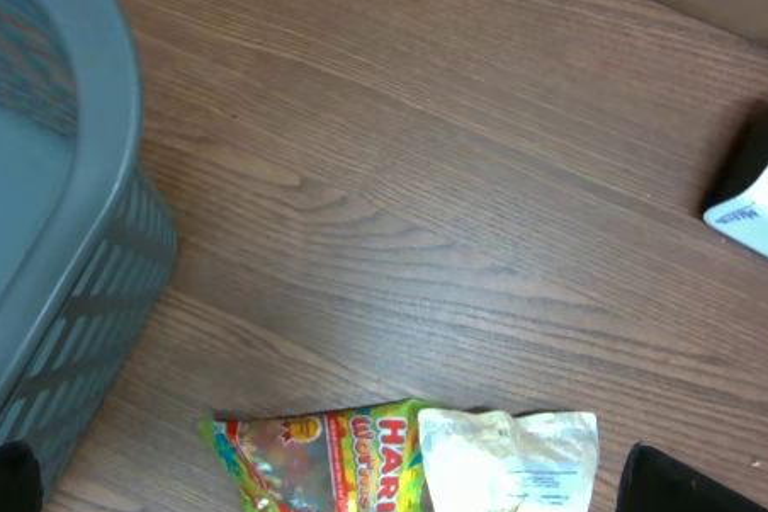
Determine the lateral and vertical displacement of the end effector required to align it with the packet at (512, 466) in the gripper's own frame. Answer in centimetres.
Right: 13.0 centimeters / down: 21.3 centimeters.
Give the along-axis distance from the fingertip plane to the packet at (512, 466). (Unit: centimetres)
About 21.8 centimeters.
